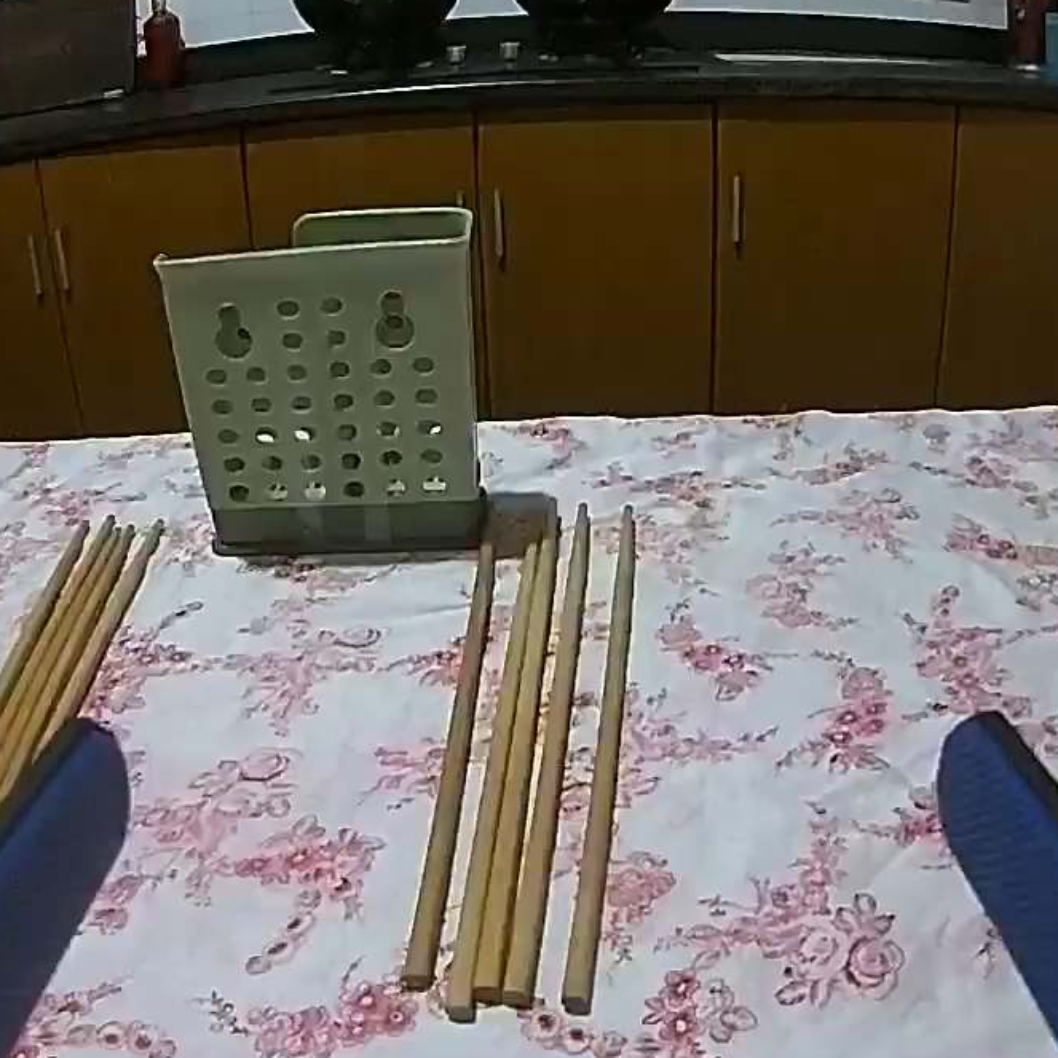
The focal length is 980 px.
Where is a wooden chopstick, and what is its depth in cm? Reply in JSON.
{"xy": [476, 629], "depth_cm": 38.3}
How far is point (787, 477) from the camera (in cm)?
50.3
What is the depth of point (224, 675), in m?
0.36
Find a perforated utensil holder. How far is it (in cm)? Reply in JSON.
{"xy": [324, 356], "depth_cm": 40.6}
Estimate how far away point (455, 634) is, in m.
0.39
